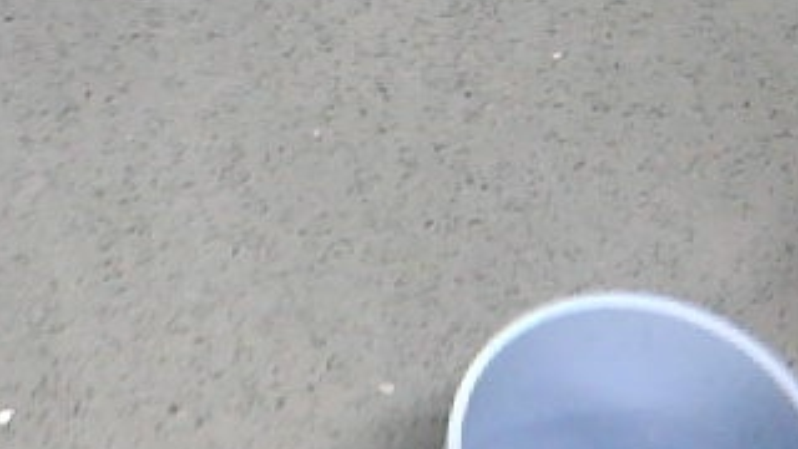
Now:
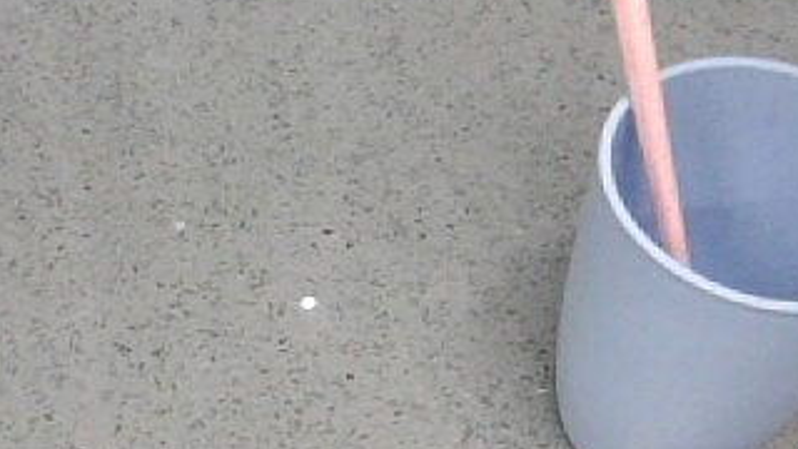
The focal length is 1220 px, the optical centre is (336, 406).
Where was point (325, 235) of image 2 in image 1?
[171, 413]
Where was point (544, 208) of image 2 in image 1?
[414, 355]
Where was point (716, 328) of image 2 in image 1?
out of view
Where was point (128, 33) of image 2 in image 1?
out of view
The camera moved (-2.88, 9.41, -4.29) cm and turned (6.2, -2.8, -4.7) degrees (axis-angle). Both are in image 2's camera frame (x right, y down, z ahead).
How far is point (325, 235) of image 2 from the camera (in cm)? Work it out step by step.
Match in image 1: (171, 413)
Lens distortion: small
Corrected for the turn = (171, 413) rotated by (-6.2, 2.8, 4.7) degrees = (225, 534)
Shift in y = 534 - 235 = 299 px
Pixels from centre = 534 - 406 = 128 px
Depth = (focal length × move down - pixels from centre × move ahead) / shift = (1220 × 9.41 - 128 × (-4.29)) / 299 = (11480.2 - (-549.12)) / 299 = 12029.32 / 299 = 40.2 cm
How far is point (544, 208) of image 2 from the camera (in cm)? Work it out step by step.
Match in image 1: (414, 355)
Lens distortion: small
Corrected for the turn = (414, 355) rotated by (-6.2, 2.8, 4.7) degrees = (473, 496)
Shift in y = 496 - 208 = 288 px
Pixels from centre = 496 - 406 = 90 px
Depth = (focal length × move down - pixels from centre × move ahead) / shift = (1220 × 9.41 - 90 × (-4.29)) / 288 = (11480.2 - (-386.1)) / 288 = 11866.3 / 288 = 41.2 cm
